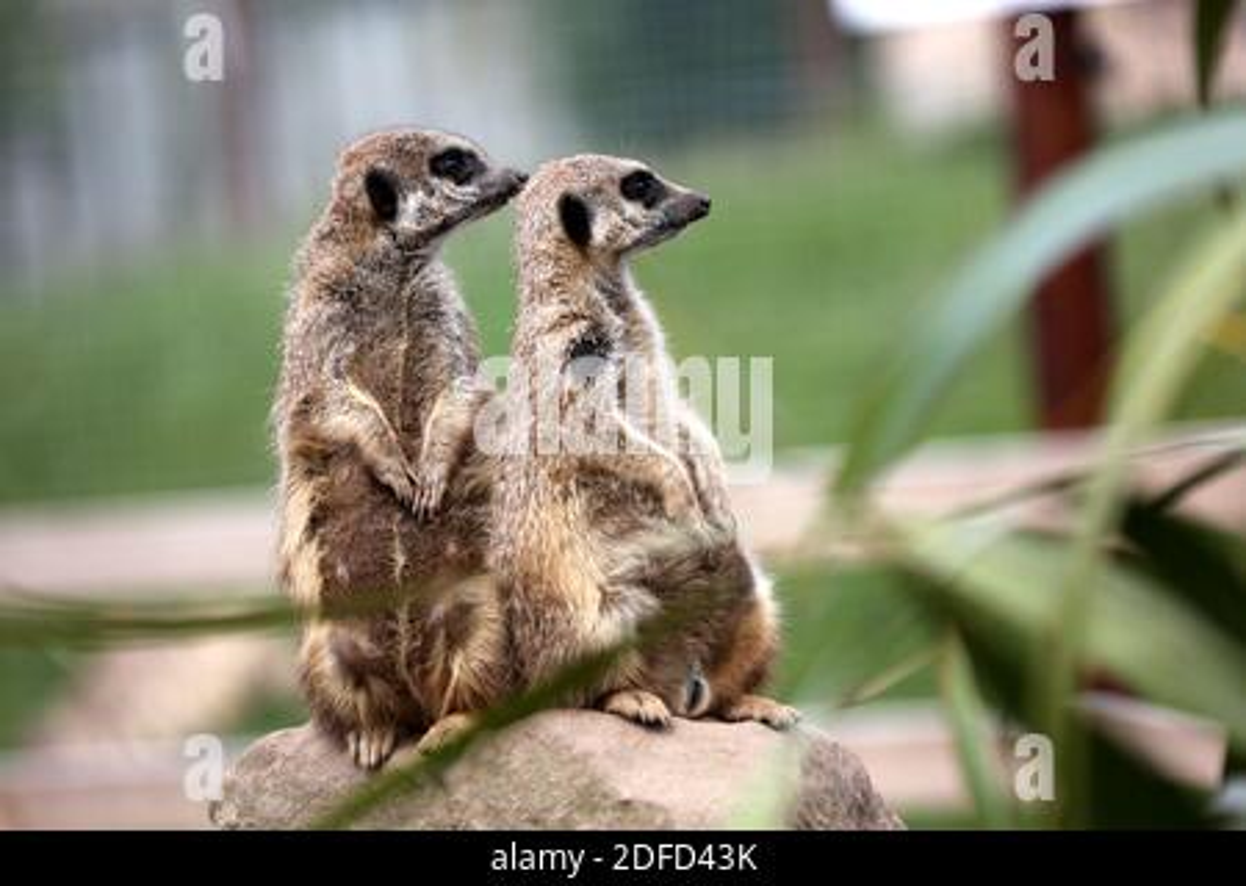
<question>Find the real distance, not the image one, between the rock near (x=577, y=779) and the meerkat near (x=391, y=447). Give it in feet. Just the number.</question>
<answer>0.6</answer>
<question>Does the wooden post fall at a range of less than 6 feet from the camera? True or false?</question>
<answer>false</answer>
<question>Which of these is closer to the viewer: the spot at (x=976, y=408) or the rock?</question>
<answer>rock</answer>
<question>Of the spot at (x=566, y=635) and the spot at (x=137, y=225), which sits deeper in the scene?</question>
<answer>spot at (x=137, y=225)</answer>
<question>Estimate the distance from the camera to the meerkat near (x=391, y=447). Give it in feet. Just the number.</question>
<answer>4.8</answer>
